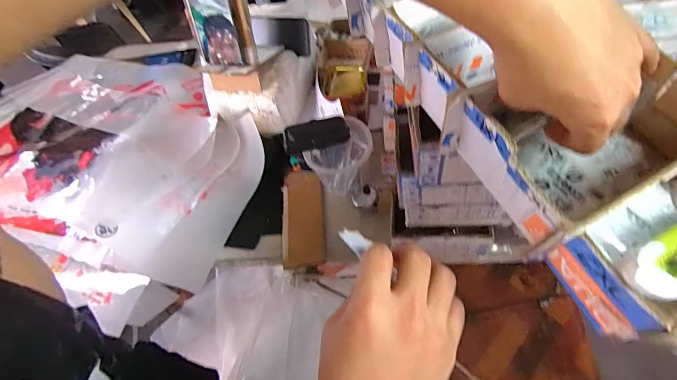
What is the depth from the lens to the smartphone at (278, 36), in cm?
75.8
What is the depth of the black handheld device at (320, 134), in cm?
62.9
